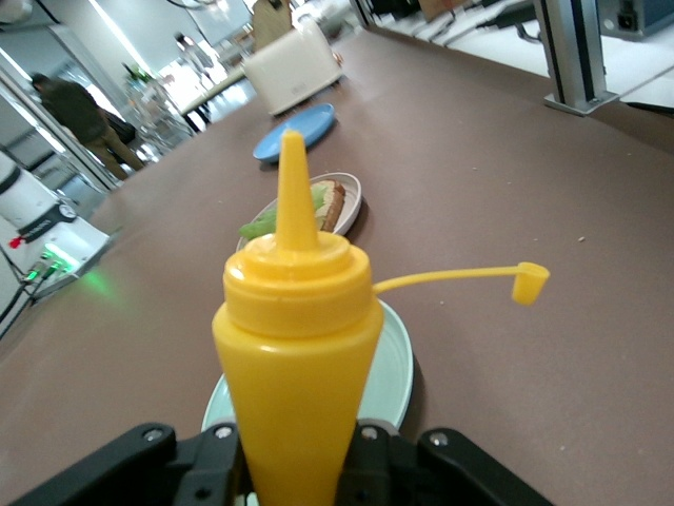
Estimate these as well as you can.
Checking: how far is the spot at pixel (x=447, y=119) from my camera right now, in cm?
About 61 cm.
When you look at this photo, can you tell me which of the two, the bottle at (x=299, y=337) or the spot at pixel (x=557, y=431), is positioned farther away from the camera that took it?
The spot at pixel (x=557, y=431).
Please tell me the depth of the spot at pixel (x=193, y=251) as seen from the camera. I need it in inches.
About 28 in.
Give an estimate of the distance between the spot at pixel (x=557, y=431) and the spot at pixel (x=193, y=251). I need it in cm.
About 63 cm.
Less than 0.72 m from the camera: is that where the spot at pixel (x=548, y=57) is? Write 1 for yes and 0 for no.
1
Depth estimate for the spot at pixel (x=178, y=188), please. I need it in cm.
About 111 cm.
